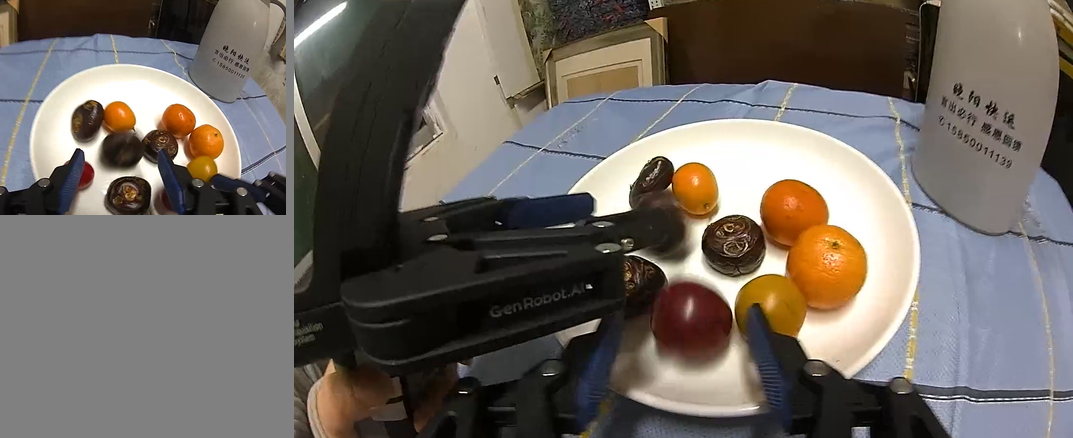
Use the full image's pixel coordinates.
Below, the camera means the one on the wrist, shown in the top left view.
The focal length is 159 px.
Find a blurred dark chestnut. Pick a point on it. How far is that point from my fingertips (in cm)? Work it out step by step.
Where the fingertips would meet: at (120, 154), depth ≈ 13.1 cm
Blurred dark chestnut: at (123, 149), depth ≈ 14.6 cm
Forward = object depth - fingertip depth = 14.6 - 13.1 = 1.5 cm
Right of the fingertips ≈ 0.3 cm
Down from the fingertips ≈ 0.0 cm
Straight-line distance = sqrt(forward^2 + right^2 + down^2) = sqrt(1.5^2 + 0.3^2 + 0.0^2) = 1.5 cm
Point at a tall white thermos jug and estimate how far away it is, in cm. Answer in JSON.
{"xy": [231, 46], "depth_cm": 21.7}
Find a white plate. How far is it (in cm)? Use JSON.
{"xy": [148, 74], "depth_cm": 25.6}
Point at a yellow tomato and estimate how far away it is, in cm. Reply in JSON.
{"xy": [201, 167], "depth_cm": 13.8}
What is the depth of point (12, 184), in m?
0.133
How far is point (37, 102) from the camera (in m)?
0.220
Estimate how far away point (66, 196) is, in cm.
7.3
